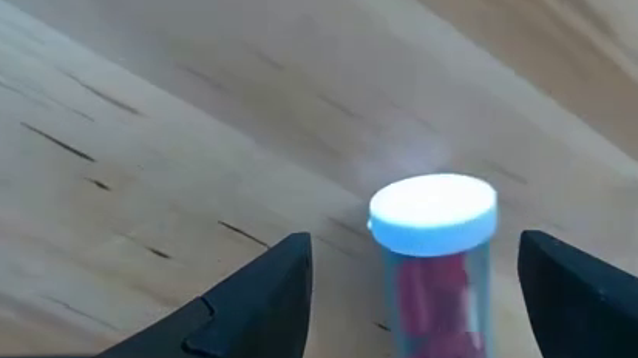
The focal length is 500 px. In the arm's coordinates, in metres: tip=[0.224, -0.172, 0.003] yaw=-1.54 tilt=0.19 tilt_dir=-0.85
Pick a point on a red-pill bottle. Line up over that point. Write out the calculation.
Red-pill bottle: at (433, 212)
Where the gripper would land: (424, 249)
Offset right in the image ≈ 0.002 m
Offset up in the image ≈ 0.008 m
Image right, in the arm's axes = (cos(yaw), sin(yaw)) = (cos(-1.54), sin(-1.54)) = (0.031, -1.000)
Image up, in the arm's axes = (-sin(yaw), cos(yaw)) = (1.000, 0.031)
Move = offset right · image right + offset up · image up = 0.002 · (0.031, -1.000) + 0.008 · (1.000, 0.031) = (0.008, -0.002) m
Target = tip + move = (0.224, -0.172) + (0.008, -0.002) = (0.232, -0.174) m
Distance to move = √(0.008² + (-0.002)²) = 0.008 m
Lined up to begin with (within 0.02 m)? 0.008 < 0.02, so yes
